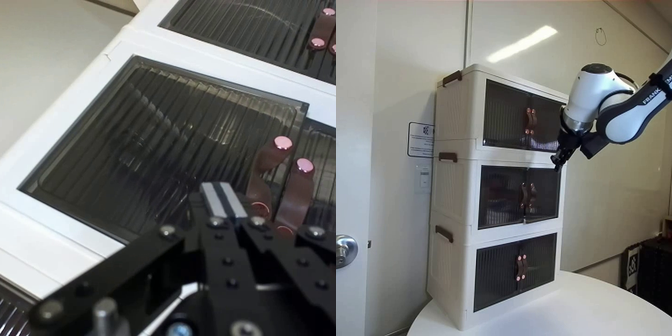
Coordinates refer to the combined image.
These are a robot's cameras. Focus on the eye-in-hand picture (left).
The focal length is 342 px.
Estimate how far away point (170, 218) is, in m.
0.280
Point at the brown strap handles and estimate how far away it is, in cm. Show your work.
Location: (293, 200)
Endpoints: (284, 192), (310, 200)
Span in pixels = √((310 - 284)² + (200 - 192)²) = 27 px
Real span ≈ 2.1 cm
Depth = focal length · real span / span in pixels = 342 · 2.1 / 27 = 26.6 cm
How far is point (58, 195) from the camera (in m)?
0.287
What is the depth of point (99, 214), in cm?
27.9
